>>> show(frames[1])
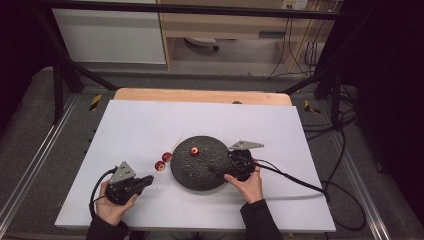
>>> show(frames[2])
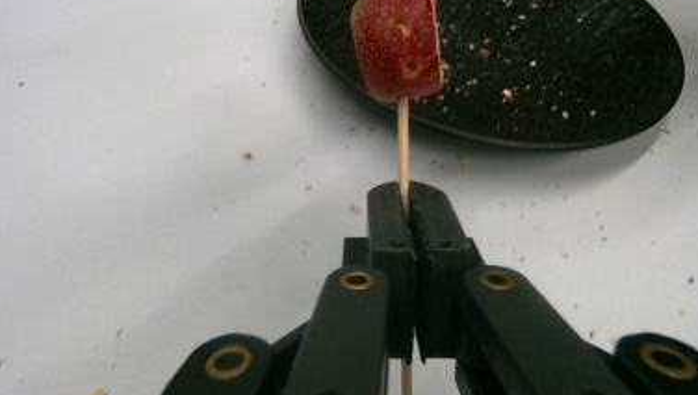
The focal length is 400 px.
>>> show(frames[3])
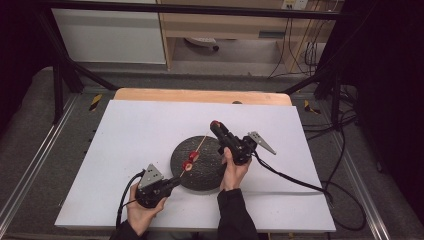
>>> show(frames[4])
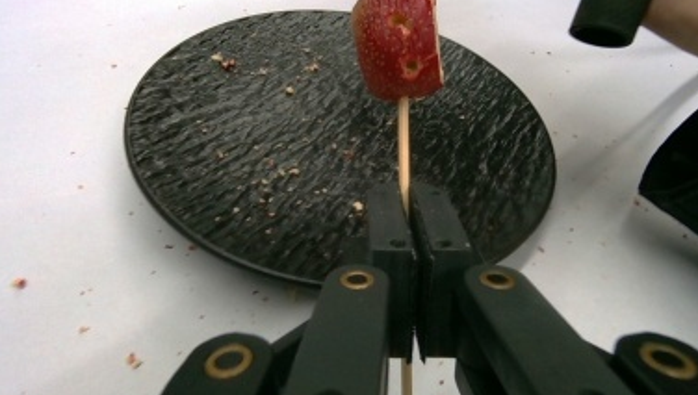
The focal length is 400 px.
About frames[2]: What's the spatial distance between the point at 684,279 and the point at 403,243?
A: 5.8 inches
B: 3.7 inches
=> A
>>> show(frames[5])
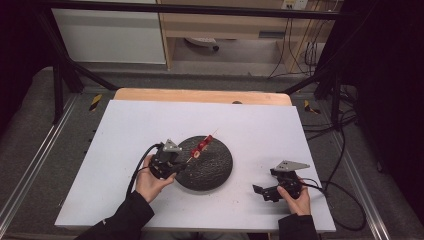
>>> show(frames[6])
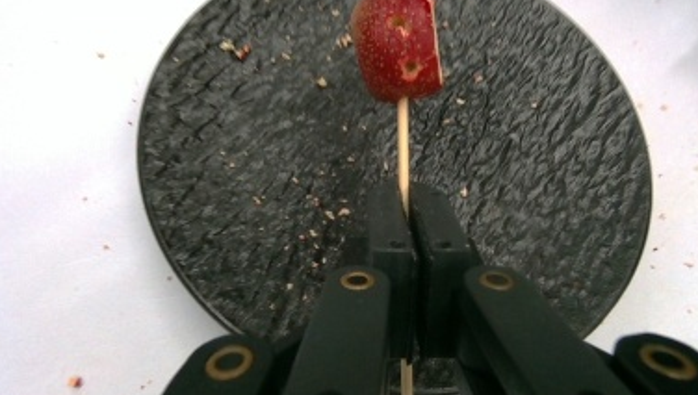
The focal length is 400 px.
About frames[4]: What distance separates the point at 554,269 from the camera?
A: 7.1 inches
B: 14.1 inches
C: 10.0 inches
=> A
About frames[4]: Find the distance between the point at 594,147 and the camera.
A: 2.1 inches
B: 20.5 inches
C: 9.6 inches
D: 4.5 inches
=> C
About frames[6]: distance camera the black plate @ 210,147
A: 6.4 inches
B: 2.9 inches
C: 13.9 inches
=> A
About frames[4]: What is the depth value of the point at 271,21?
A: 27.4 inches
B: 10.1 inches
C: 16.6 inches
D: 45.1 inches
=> B
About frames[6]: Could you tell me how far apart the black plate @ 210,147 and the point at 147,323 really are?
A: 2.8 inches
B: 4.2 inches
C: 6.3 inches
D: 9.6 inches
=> A
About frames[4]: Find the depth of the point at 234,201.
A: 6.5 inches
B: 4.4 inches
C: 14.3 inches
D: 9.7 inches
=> A
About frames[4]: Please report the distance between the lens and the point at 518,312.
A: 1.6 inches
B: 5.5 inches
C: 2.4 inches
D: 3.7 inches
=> C
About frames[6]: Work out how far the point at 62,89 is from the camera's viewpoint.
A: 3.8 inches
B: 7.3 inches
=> B
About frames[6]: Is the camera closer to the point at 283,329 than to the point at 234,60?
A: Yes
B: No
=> A
